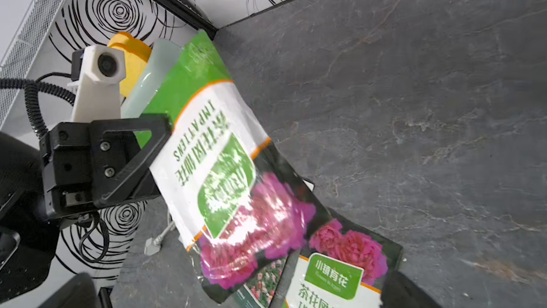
Please tell me the depth of the flower-field packet at pixel (247, 213) as seen from the camera. 179 millimetres
Roughly how long would you say the flower-field packet at pixel (247, 213) is? 143 millimetres
